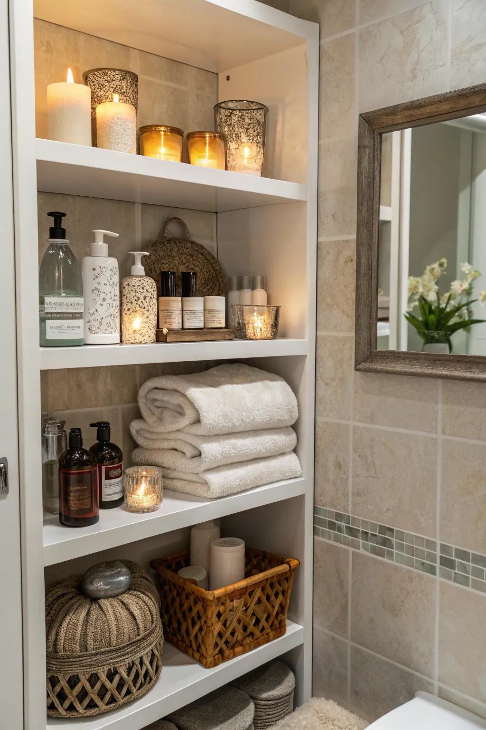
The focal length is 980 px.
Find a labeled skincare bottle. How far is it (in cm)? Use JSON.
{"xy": [60, 292], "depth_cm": 153.6}
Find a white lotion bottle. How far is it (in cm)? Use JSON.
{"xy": [101, 292], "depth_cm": 159.6}
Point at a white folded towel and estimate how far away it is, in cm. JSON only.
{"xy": [225, 475], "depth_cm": 173.1}
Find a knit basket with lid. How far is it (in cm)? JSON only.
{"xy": [101, 645], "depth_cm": 155.5}
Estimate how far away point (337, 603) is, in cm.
187.6
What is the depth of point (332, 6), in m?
1.808
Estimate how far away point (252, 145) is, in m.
1.814
